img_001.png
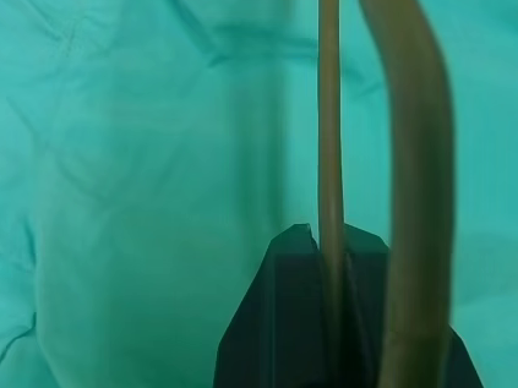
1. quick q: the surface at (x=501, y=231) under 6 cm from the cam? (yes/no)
no
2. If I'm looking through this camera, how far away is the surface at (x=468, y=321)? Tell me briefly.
Somewhere near 13.0 cm.
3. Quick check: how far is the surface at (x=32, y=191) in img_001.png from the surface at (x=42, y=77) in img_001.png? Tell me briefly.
Approximately 3.9 cm.
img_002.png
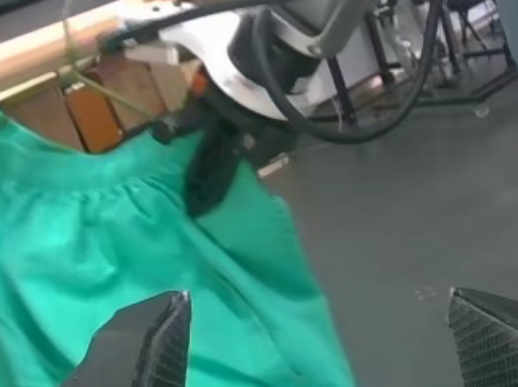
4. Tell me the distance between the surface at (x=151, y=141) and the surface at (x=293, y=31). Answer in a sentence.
It's about 9.9 cm.
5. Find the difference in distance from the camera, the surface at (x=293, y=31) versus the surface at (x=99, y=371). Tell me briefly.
Just about 24.6 cm.
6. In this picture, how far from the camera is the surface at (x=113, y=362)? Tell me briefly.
About 7.7 cm.
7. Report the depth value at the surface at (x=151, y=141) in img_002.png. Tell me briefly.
Maybe 35.9 cm.
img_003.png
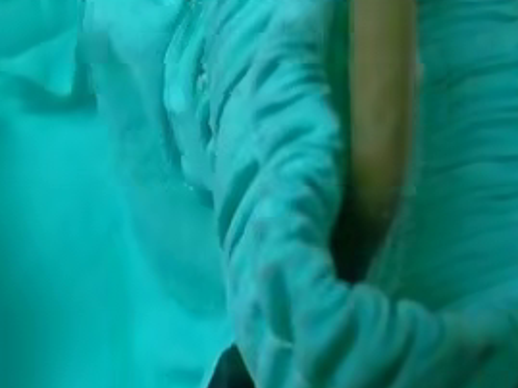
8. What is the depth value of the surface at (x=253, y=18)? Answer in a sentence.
It's 7.7 cm away.
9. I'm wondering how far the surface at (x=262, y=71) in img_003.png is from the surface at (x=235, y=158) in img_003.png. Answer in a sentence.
I'd say 0.8 cm.
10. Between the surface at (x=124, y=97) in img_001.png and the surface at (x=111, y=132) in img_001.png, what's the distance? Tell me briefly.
Approximately 1.3 cm.
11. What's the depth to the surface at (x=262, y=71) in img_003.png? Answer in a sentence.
Its depth is about 6.8 cm.
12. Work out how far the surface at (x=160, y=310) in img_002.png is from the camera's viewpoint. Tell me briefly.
Roughly 9.0 cm.
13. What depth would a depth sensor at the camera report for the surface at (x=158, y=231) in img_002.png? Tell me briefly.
Somewhere near 35.4 cm.
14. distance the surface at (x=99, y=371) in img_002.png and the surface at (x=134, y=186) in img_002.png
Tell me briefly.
~28.4 cm
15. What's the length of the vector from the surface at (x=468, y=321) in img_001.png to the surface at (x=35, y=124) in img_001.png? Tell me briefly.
13.7 cm
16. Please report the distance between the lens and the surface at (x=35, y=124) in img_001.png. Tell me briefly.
Roughly 14.6 cm from the viewpoint.
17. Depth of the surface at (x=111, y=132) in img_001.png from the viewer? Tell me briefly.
Looks like 14.5 cm.
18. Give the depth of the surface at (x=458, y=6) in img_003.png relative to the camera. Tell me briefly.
Roughly 7.2 cm.
